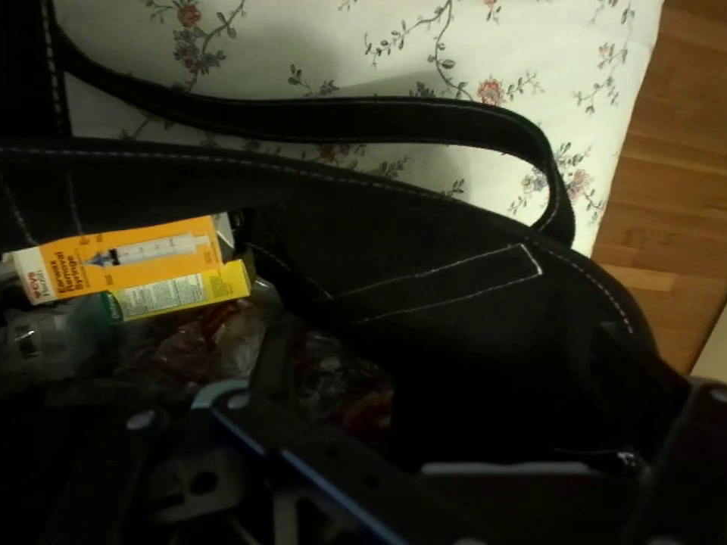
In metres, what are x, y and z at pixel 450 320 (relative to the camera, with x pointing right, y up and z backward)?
(0.057, -0.032, -0.368)

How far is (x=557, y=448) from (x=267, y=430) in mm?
261

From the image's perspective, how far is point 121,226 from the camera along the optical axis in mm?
297

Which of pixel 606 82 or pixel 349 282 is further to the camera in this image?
pixel 606 82

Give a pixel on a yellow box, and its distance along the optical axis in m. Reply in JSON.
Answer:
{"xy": [185, 291], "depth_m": 0.393}

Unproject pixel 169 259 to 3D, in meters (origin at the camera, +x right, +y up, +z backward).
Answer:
(-0.131, 0.009, -0.368)

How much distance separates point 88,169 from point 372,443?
264 mm

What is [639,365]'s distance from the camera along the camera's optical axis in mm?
138

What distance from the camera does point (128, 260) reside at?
0.365 m

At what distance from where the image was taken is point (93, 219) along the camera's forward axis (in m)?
0.277

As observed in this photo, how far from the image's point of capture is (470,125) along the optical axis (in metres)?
0.348

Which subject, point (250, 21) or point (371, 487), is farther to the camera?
point (250, 21)

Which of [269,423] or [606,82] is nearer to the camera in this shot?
[269,423]

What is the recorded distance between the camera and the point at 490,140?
350mm

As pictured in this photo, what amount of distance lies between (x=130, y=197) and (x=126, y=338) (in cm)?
20.4

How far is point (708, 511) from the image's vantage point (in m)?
0.078

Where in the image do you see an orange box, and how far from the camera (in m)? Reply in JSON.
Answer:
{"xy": [131, 256], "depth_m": 0.364}

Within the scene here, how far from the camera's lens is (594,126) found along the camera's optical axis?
535 mm

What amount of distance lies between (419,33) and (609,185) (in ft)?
0.855
